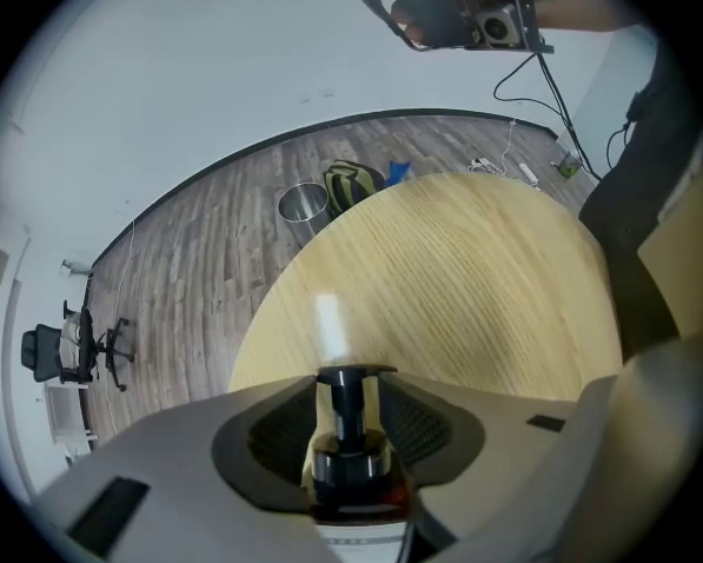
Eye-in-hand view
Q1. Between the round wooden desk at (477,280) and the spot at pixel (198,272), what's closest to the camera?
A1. round wooden desk at (477,280)

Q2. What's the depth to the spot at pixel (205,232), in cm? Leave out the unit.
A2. 127.8

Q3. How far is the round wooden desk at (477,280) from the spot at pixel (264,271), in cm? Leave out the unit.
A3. 115.5

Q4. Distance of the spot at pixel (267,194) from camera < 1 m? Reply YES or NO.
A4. NO

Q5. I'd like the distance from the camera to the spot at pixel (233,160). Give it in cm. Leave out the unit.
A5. 147.4

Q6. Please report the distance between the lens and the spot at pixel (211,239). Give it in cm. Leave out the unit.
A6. 123.9

